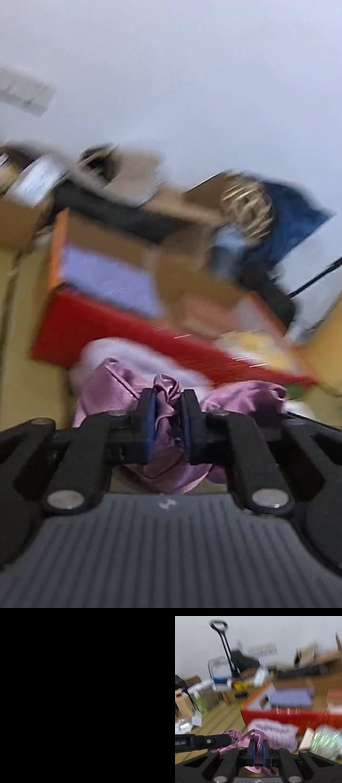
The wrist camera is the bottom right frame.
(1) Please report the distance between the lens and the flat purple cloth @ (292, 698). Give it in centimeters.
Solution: Close to 39.2 centimeters.
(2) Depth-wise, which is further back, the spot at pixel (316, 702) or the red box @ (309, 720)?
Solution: The spot at pixel (316, 702).
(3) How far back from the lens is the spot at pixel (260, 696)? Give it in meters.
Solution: It's 0.393 meters away.
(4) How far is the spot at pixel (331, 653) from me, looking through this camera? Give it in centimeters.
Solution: Around 71.5 centimeters.
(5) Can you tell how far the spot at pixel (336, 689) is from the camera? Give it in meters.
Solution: About 0.377 meters.
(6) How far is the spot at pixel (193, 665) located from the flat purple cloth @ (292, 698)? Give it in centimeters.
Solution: Somewhere around 137.2 centimeters.
